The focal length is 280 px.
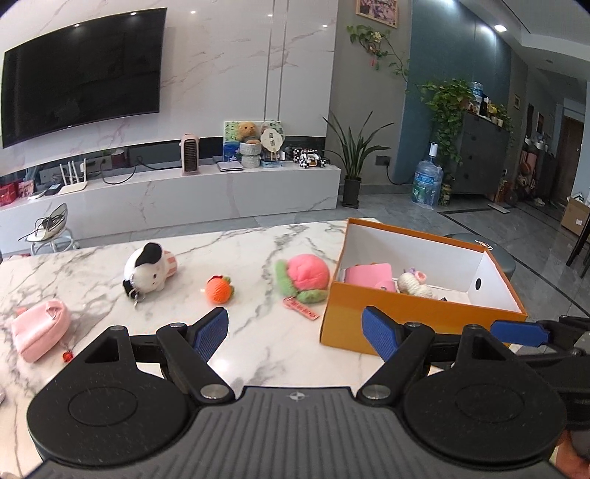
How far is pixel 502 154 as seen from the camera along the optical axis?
98.51 inches

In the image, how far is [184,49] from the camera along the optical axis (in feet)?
4.141

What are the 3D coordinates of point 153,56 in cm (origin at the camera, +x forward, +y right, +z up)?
(113.0, -82.0, 109.1)

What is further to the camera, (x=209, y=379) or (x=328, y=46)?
(x=328, y=46)

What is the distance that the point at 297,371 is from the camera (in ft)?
1.101

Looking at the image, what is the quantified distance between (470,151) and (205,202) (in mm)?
2452

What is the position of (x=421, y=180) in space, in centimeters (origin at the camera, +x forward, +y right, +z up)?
(218.9, 108.5, 58.2)

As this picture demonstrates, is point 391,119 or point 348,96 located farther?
point 391,119

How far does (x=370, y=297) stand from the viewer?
0.318 metres

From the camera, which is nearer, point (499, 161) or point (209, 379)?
point (209, 379)

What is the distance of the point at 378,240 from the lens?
1.633 ft

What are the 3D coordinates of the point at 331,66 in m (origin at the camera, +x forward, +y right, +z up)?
(1.673, 0.247, 1.310)

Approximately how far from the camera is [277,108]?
1.704 meters

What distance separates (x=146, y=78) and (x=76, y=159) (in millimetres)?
699

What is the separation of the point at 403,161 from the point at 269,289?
230.7 cm

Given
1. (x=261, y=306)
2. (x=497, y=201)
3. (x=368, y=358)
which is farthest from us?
(x=497, y=201)

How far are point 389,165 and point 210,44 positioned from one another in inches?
71.01

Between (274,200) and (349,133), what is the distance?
33.70 inches

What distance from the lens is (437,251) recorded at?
475mm

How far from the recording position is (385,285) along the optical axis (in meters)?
0.373

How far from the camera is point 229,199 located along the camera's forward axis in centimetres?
161.5

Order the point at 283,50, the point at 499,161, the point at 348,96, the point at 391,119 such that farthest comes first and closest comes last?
the point at 499,161 → the point at 391,119 → the point at 348,96 → the point at 283,50

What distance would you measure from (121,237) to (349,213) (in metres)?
1.527
